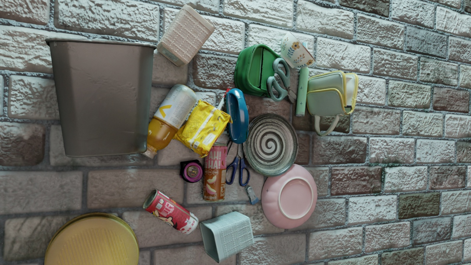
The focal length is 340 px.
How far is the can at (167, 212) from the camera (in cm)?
82.3
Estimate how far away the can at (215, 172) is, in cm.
86.7
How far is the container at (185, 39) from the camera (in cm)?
80.9
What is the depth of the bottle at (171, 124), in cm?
80.5
